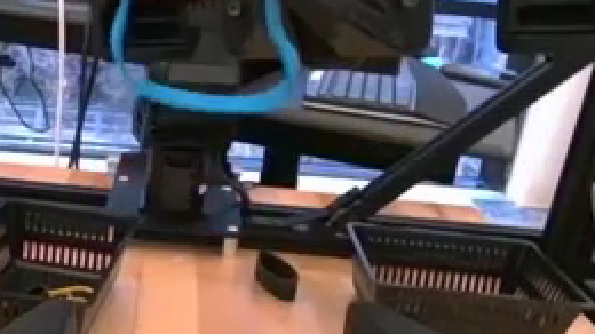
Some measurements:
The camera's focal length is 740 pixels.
**Question:** How far back from the lens is pixel (108,21)?
**Answer:** About 28.8 cm.

**Question:** Find the distance between pixel (550,152) and the camera.
**Answer:** About 328.6 cm.

**Question:** What depth would a depth sensor at the camera report for pixel (495,316)?
**Answer:** About 56.2 cm.

**Question:** For this image, is the camera closer to pixel (35,287) or not, when compared with pixel (582,197)? Return a boolean.
**Answer:** True

**Question:** What depth does the camera see pixel (541,179) at?
**Answer:** About 333.9 cm.

**Question:** Between pixel (108,21) and pixel (35,287), what's the distance?
**Answer:** About 31.4 cm.

